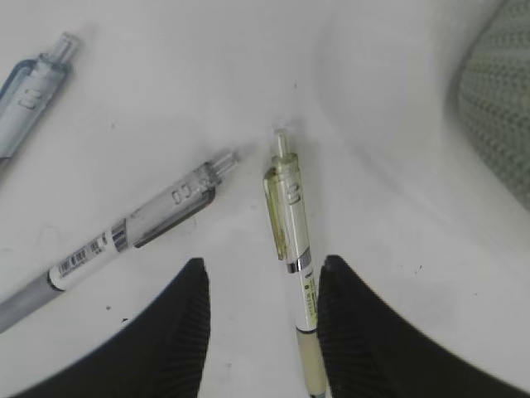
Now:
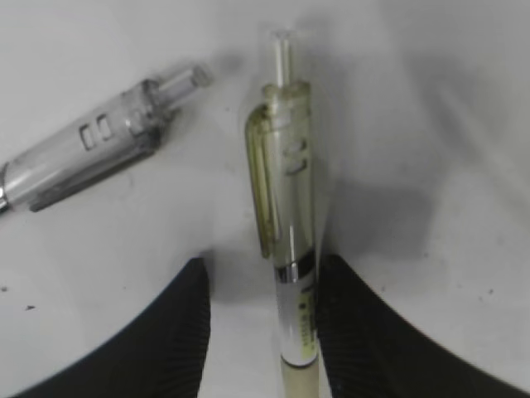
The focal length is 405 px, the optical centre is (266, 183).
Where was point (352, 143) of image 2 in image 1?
[323, 184]
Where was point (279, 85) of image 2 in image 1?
[281, 156]
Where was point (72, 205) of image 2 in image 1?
[158, 241]
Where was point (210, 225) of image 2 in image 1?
[244, 244]
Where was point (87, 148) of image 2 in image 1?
[176, 203]
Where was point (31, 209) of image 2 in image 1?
[136, 246]
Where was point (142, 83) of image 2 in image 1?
[205, 164]
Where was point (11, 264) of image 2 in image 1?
[114, 287]
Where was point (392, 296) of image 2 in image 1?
[360, 276]
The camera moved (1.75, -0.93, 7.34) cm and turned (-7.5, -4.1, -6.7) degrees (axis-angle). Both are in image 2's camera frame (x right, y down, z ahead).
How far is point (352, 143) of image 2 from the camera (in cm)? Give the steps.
Same point in image 1: (323, 184)
Lens distortion: small
Corrected for the turn = (323, 184) rotated by (7.5, 4.1, 6.7) degrees = (356, 139)
Shift in x = 356 - 352 = 4 px, too small to triangulate
Depth by eye ≈ 10.2 cm
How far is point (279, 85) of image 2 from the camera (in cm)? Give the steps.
Same point in image 1: (281, 156)
Lens distortion: small
Corrected for the turn = (281, 156) rotated by (7.5, 4.1, 6.7) degrees = (317, 105)
Shift in x = 317 - 279 = 38 px
Pixels from centre = 317 - 266 = 51 px
Depth = (focal length · move right - pixels from centre · move ahead) / shift = (405 · 1.75 - 51 · 7.34) / 38 = (708.75 - 374.34) / 38 = 334.41 / 38 = 8.8 cm
